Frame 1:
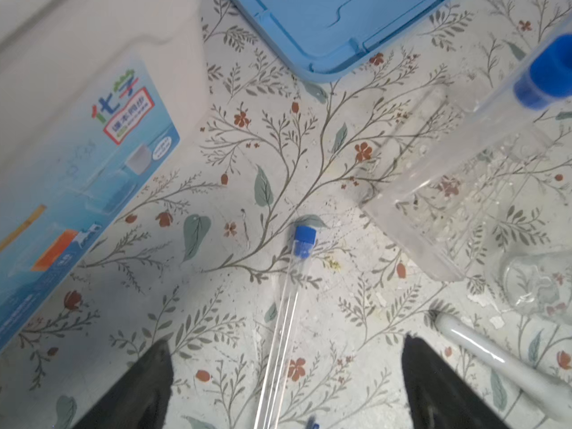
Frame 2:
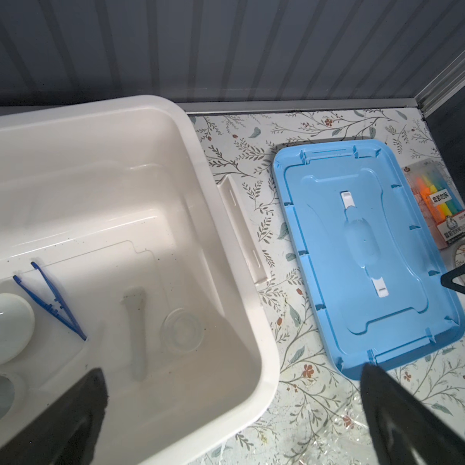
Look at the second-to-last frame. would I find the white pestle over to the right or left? right
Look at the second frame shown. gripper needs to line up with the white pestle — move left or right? left
